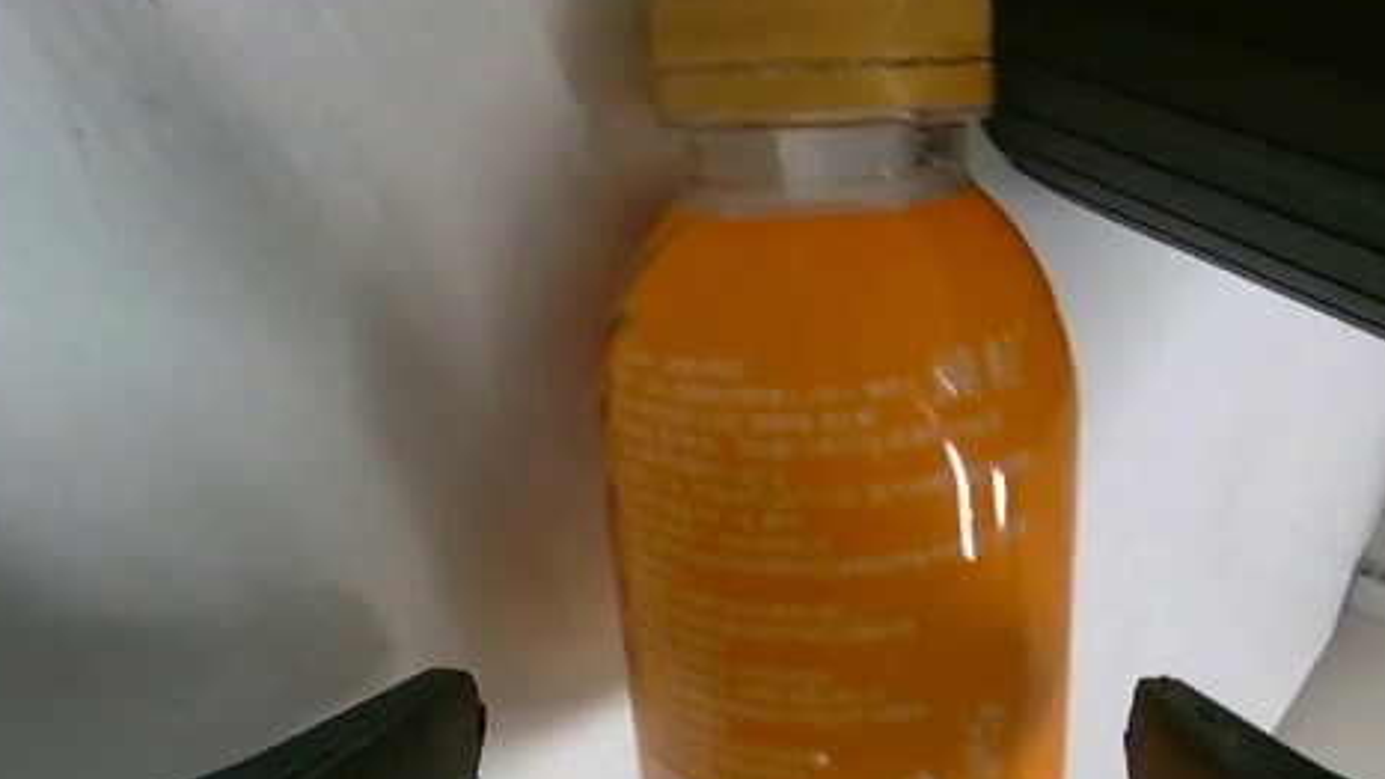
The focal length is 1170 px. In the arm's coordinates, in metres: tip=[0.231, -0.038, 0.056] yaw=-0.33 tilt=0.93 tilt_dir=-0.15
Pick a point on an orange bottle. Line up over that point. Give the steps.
Orange bottle: pixel (839, 370)
Spot straight below the gripper: (797, 698)
Offset right in the image ≈ 0.013 m
Offset up in the image ≈ 0.042 m
Image right, in the arm's axes = (cos(yaw), sin(yaw)) = (cos(-0.33), sin(-0.33)) = (0.946, -0.324)
Image up, in the arm's axes = (-sin(yaw), cos(yaw)) = (0.324, 0.946)
Move = offset right * image right + offset up * image up = 0.013 * (0.946, -0.324) + 0.042 * (0.324, 0.946) = (0.026, 0.036) m
Target = tip + move = (0.231, -0.038) + (0.026, 0.036) = (0.257, -0.002) m
Distance to move = sqrt(0.026^2 + 0.036^2) = 0.044 m
Already lined up (within 0.02 m)? 0.044 >= 0.02, so no
